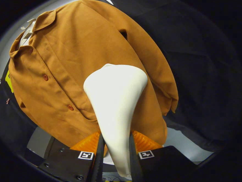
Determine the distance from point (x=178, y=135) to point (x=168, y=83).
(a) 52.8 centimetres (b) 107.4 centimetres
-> b
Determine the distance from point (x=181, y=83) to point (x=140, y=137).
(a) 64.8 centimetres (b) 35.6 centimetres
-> a
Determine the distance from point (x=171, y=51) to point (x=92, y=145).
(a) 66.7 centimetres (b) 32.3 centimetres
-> a
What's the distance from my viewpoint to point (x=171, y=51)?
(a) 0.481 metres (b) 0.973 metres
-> a
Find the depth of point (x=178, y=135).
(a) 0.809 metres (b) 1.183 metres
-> a
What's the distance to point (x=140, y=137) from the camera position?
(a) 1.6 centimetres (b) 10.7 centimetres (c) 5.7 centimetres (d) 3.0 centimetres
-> b
